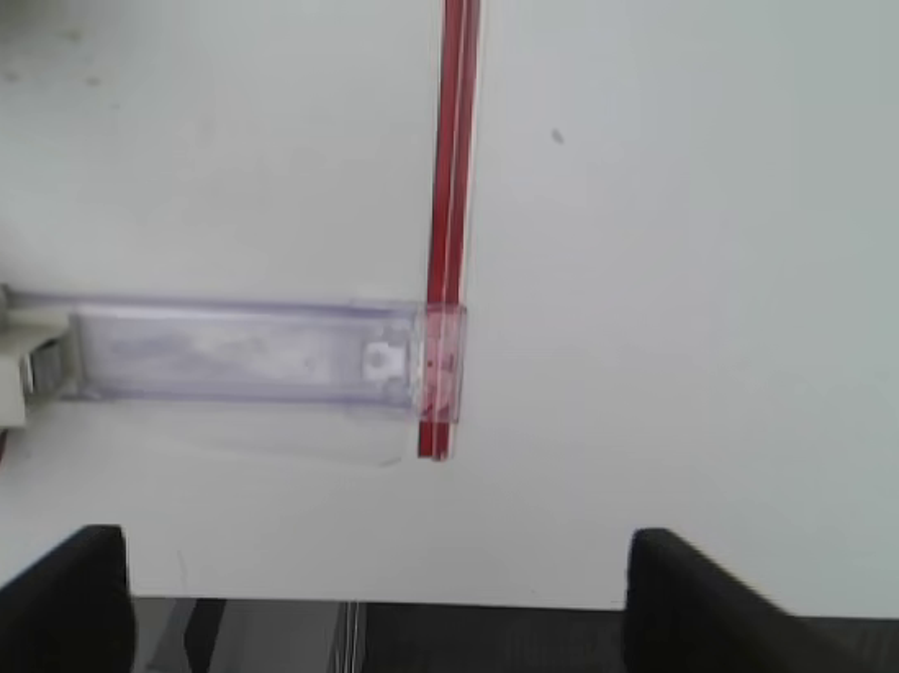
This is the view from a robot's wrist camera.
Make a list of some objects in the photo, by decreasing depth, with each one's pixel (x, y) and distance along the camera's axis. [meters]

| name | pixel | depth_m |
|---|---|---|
| clear plastic strip | [402, 357] | 0.256 |
| red strip | [444, 292] | 0.250 |

